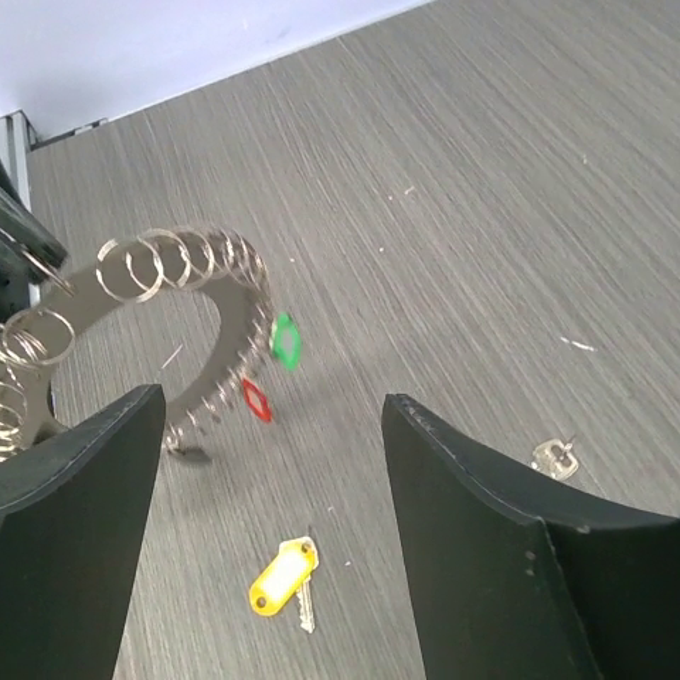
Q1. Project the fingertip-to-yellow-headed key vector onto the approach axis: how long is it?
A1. 1.1 inches

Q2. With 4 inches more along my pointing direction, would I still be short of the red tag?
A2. yes

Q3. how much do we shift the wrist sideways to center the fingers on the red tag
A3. left: 0.3 inches

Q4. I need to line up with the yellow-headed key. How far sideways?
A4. right: 0.5 inches

